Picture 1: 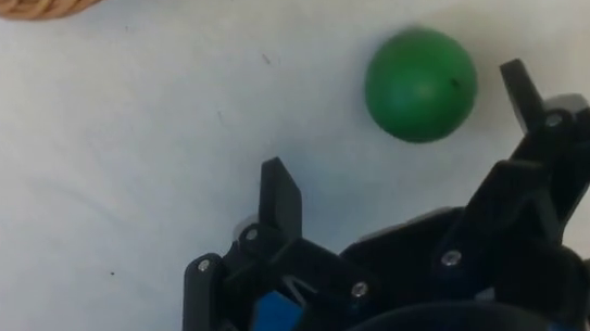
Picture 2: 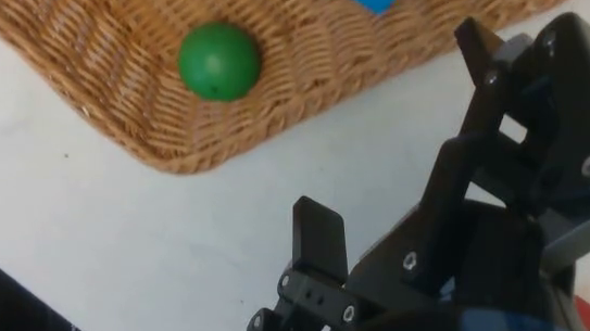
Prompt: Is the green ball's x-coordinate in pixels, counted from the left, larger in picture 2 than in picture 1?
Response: no

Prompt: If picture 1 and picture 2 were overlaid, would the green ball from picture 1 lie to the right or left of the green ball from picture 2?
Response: right

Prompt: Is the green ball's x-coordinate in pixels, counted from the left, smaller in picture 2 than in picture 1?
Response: yes

